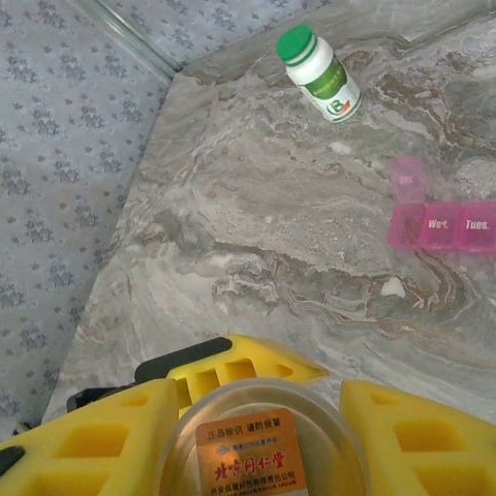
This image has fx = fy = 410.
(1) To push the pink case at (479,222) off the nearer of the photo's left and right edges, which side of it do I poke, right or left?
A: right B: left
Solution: B
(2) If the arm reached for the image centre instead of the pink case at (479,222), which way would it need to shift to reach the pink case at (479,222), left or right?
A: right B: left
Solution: A
